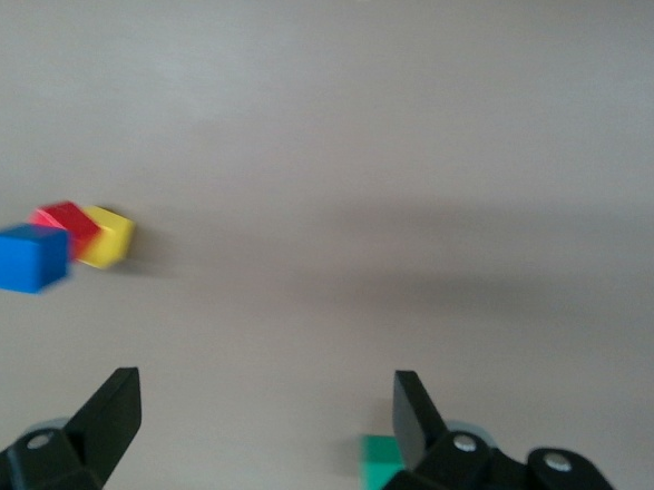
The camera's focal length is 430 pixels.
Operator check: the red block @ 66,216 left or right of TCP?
left
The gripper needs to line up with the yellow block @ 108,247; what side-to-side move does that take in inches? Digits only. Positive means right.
-7.7
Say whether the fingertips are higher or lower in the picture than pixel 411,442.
higher
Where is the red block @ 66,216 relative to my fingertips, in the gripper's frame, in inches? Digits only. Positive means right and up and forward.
[-8.7, 1.4, 10.8]
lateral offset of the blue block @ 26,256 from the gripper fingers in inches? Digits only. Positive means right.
-8.6
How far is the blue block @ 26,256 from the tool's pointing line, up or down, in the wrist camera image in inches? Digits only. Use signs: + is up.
0.4
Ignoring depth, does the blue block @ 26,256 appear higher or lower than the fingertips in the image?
higher
